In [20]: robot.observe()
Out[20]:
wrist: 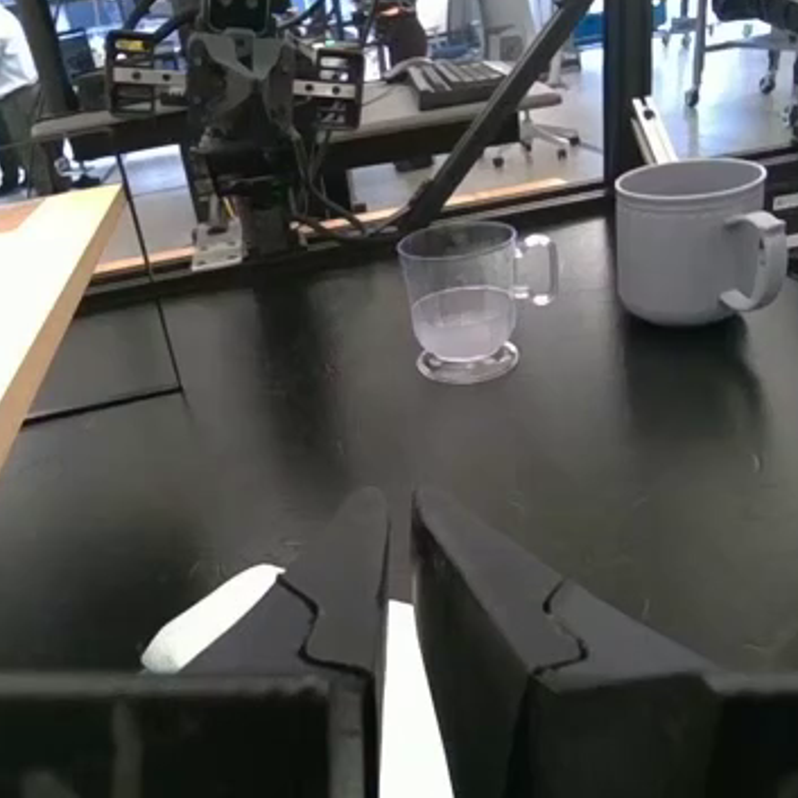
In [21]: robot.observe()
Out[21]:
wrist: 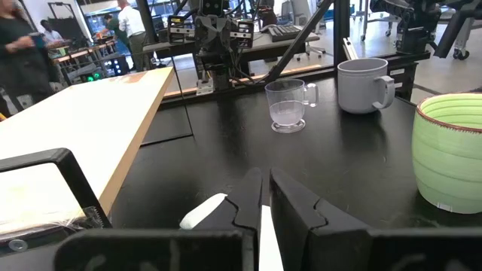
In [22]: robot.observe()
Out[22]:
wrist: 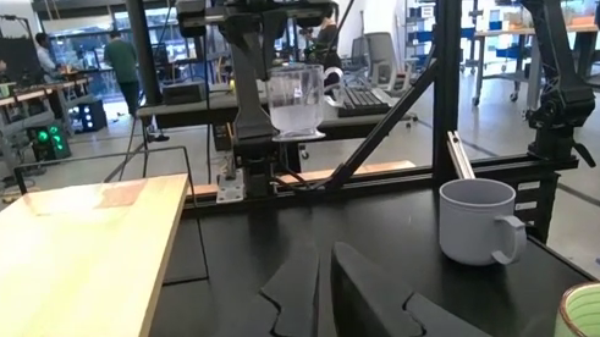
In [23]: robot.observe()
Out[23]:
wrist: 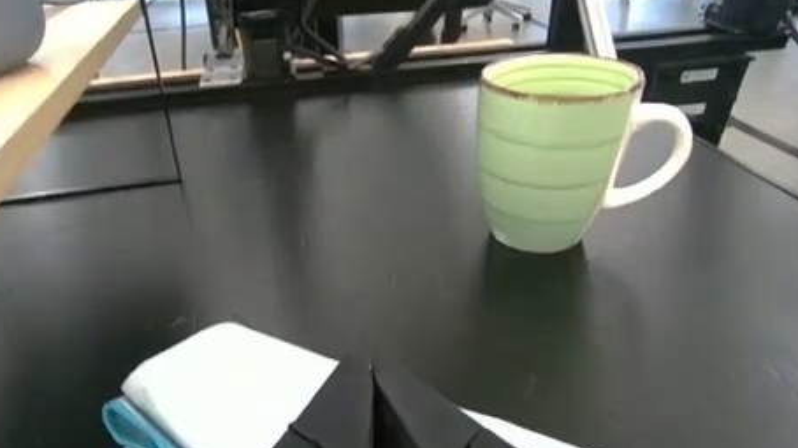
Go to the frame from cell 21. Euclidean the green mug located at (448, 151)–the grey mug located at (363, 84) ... 24.8 centimetres
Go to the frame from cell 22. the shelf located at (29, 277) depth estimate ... 28.9 centimetres
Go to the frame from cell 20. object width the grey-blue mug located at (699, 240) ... 9.9 centimetres
